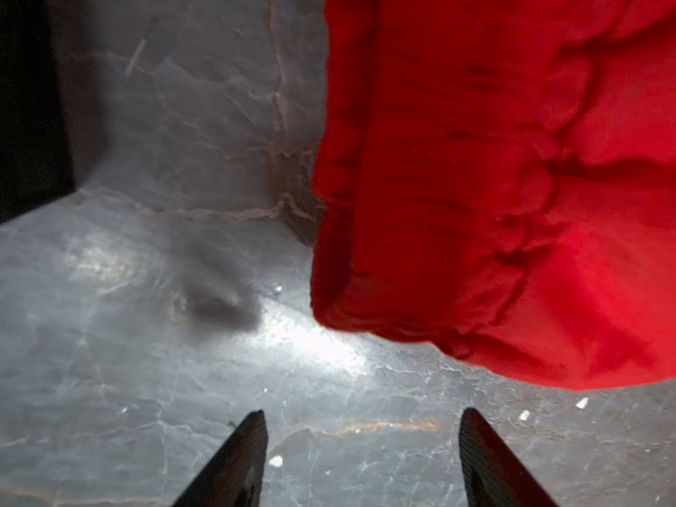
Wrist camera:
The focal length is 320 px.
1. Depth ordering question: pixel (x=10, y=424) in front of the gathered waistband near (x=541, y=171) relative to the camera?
nope
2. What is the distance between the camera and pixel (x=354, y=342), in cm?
about 13.4 centimetres
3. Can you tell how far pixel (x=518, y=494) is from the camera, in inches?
about 2.4 inches
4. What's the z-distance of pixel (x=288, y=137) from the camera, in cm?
about 10.0 centimetres
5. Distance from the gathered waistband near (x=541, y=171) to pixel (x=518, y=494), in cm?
about 6.3 centimetres
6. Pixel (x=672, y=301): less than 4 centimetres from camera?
nope
